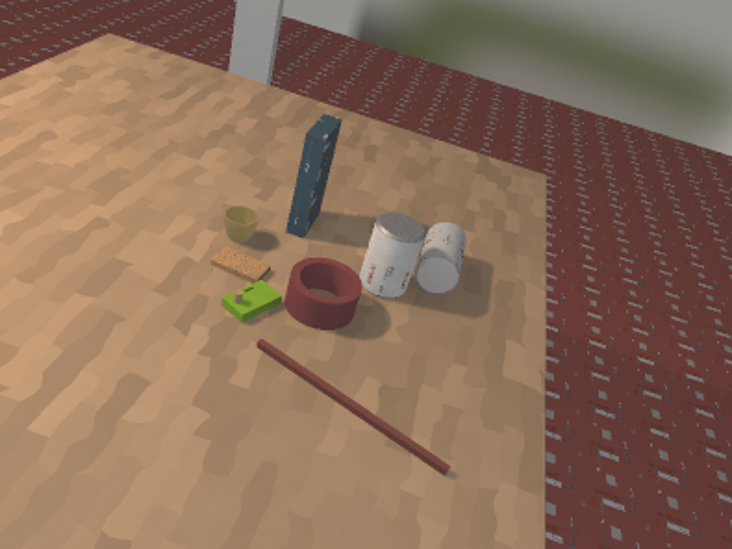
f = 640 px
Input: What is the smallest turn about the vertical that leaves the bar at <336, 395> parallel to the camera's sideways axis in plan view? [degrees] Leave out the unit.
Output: 32
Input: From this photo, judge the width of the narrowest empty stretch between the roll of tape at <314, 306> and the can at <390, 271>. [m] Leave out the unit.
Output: 0.035
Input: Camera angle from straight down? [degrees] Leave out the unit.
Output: 55
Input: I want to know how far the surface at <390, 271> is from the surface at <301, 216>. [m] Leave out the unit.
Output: 0.183
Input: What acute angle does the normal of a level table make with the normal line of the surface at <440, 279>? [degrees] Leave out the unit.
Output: 90
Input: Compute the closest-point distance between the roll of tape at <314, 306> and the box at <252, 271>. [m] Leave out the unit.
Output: 0.043
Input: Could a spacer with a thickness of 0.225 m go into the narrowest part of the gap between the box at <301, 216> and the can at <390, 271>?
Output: No.
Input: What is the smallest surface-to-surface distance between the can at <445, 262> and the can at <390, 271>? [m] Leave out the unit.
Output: 0.009
